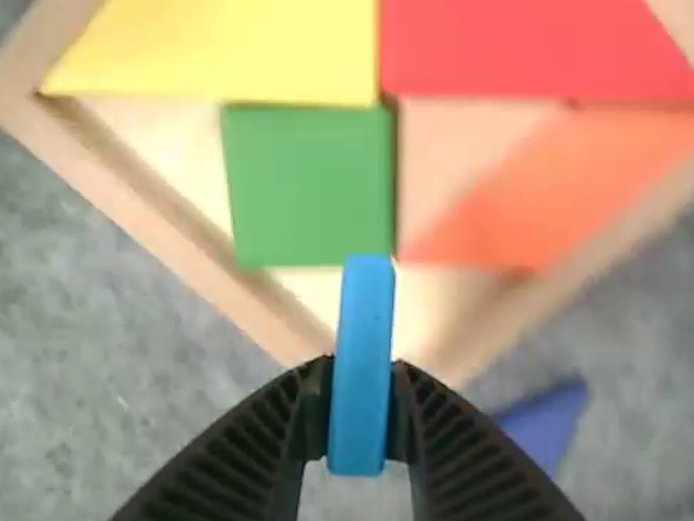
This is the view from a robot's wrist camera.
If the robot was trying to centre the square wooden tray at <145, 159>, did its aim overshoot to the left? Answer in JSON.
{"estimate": "no"}
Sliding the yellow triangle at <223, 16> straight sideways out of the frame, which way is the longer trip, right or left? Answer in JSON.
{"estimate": "right"}
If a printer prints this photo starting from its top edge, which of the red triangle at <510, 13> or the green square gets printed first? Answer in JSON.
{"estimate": "the red triangle"}
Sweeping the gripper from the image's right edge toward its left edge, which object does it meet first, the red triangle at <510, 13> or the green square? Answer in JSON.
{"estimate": "the red triangle"}
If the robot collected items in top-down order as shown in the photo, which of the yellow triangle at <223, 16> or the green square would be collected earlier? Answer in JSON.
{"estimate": "the yellow triangle"}
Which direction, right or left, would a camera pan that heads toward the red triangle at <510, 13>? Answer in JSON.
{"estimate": "right"}
